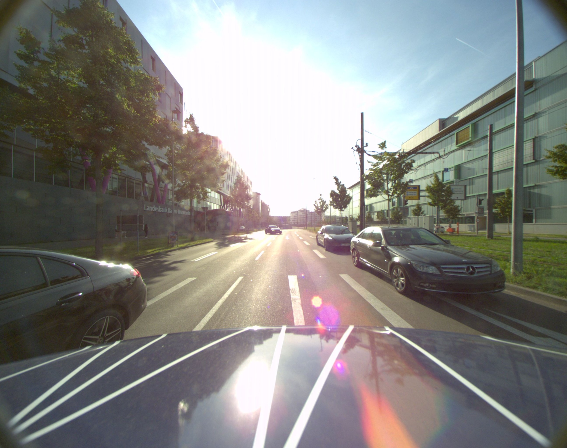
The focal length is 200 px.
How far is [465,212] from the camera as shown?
4185 cm

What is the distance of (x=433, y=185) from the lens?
21.3 metres

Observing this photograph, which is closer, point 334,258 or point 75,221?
point 334,258

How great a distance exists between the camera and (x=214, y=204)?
57.8m

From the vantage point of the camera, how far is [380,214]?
6789cm

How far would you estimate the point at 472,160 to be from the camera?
4043 centimetres

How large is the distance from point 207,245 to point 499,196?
41.0m

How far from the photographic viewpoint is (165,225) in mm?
32877

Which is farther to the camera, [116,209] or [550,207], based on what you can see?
[550,207]

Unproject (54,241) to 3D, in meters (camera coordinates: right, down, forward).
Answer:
(-19.74, 1.29, 17.05)

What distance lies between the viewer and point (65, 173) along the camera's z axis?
1036 cm

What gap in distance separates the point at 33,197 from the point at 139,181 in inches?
546

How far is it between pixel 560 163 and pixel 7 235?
35.4 meters

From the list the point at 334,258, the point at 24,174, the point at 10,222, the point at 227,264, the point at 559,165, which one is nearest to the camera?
the point at 227,264

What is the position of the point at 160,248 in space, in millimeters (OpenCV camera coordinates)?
(-8985, 1632, 14466)

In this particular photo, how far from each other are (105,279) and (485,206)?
5372 centimetres

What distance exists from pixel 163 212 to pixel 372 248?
34.7 m

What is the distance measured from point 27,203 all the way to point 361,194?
26002 millimetres

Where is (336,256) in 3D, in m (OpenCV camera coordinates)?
(2.62, 1.51, 10.02)

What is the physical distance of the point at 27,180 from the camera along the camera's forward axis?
16.8 m

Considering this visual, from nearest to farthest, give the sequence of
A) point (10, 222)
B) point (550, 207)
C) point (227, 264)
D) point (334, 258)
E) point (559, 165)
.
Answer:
point (227, 264) < point (334, 258) < point (559, 165) < point (10, 222) < point (550, 207)

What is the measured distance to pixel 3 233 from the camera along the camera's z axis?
551 inches

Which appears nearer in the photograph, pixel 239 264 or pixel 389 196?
pixel 239 264
